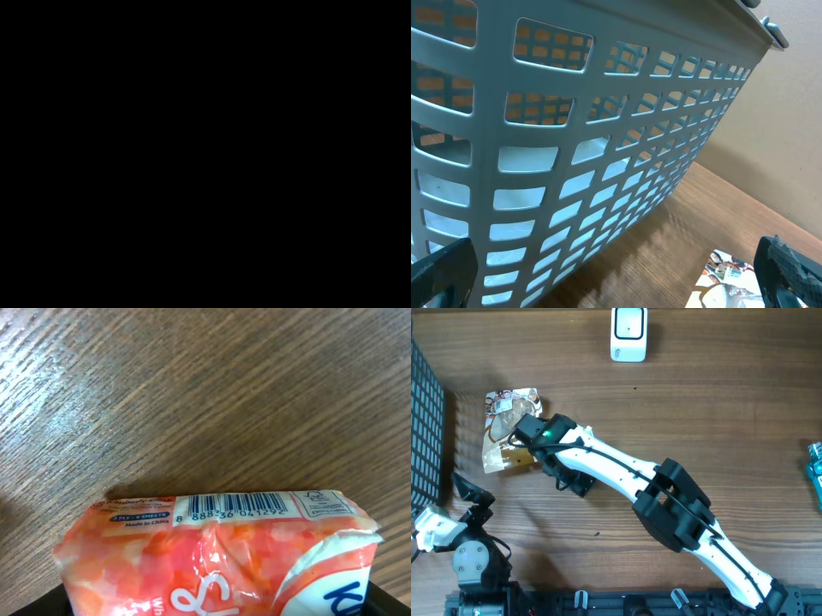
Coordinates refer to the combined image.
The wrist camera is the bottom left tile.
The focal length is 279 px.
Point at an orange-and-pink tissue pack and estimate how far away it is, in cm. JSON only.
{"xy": [222, 556], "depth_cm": 6.2}
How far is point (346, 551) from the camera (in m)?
0.06
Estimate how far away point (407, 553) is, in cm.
9.8
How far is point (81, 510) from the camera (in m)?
0.09
